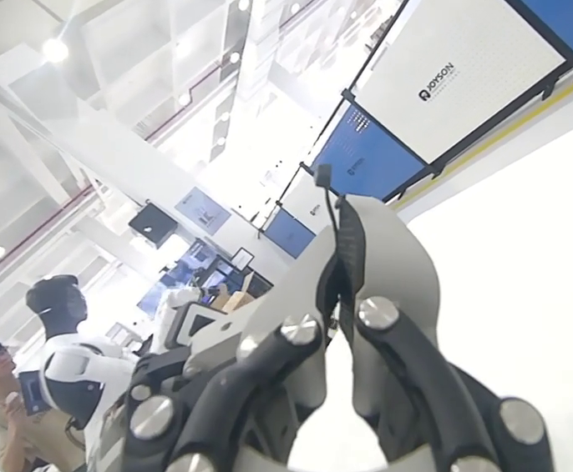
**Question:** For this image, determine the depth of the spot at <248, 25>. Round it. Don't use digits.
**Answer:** Twenty-one feet.

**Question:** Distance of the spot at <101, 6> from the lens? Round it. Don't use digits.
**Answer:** Fifteen feet.

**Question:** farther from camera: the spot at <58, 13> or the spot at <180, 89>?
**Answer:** The spot at <180, 89>.

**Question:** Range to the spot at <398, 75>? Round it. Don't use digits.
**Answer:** Nine feet.

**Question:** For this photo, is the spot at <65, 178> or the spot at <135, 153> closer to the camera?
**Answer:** The spot at <135, 153>.

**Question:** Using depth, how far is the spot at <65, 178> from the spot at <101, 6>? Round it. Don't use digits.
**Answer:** Eight feet.

